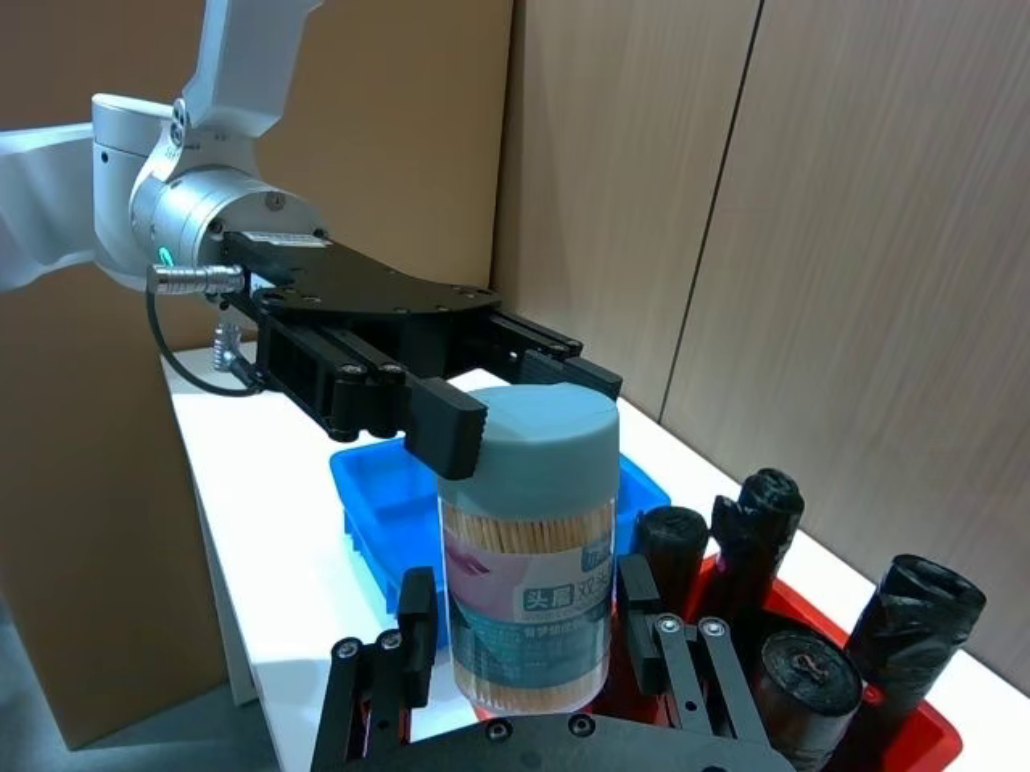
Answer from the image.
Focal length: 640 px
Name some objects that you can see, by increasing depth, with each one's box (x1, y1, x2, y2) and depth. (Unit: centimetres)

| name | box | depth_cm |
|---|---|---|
| black can | [752, 630, 863, 772] | 26.9 |
| black wrapped bottle | [829, 555, 987, 772] | 32.5 |
| black can | [634, 507, 708, 616] | 34.4 |
| black wrapped bottle | [697, 468, 805, 627] | 40.3 |
| blue plastic tray | [330, 439, 670, 619] | 56.9 |

